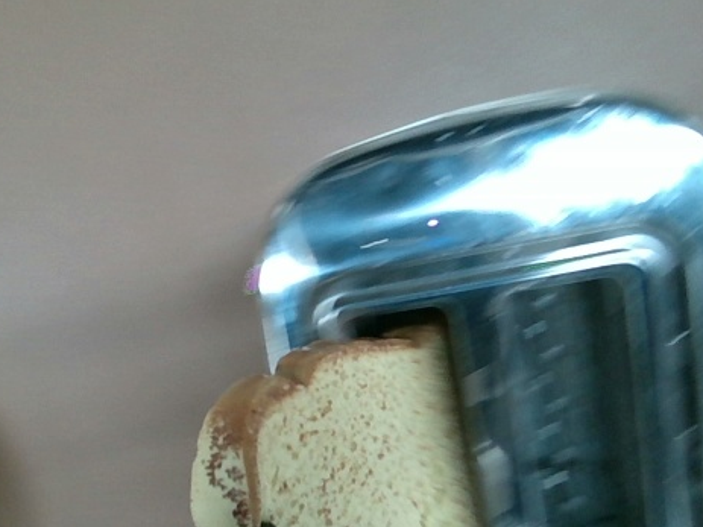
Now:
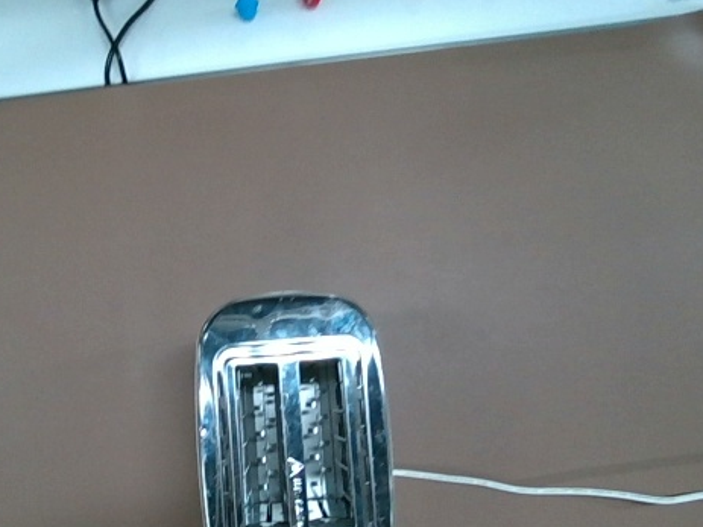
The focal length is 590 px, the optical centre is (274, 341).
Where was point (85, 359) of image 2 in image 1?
[130, 268]
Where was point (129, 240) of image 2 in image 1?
[155, 44]
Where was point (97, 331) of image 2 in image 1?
[138, 220]
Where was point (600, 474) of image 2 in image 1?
out of view
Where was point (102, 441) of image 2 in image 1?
[183, 391]
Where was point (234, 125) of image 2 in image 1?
out of view
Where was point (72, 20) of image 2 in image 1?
out of view
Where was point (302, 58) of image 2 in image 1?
out of view
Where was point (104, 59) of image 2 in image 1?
out of view
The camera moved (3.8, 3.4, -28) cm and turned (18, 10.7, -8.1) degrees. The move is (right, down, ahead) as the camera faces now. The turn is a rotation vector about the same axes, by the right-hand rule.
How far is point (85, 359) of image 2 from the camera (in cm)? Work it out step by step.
In image 1: (130, 268)
Lens distortion: small
Corrected for the turn = (130, 268) rotated by (-18, -10.7, 8.1) degrees = (4, 427)
Parallax in x = 4 - 85 = -81 px
Pixels from centre = 4 - 274 = -270 px
Depth = (focal length * move right - pixels from centre * move ahead) / parallax = (590 * 3.8 - (-270) * (-28)) / (-81) = (2242 - 7560) / (-81) = -5318 / (-81) = 65.7 cm
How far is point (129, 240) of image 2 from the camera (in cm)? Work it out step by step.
In image 1: (155, 44)
Lens distortion: small
Corrected for the turn = (155, 44) rotated by (-18, -10.7, 8.1) degrees = (82, 222)
Parallax in x = 82 - 129 = -47 px
Pixels from centre = 82 - 274 = -192 px
Depth = (focal length * move right - pixels from centre * move ahead) / parallax = (590 * 3.8 - (-192) * (-28)) / (-47) = (2242 - 5376) / (-47) = -3134 / (-47) = 66.7 cm
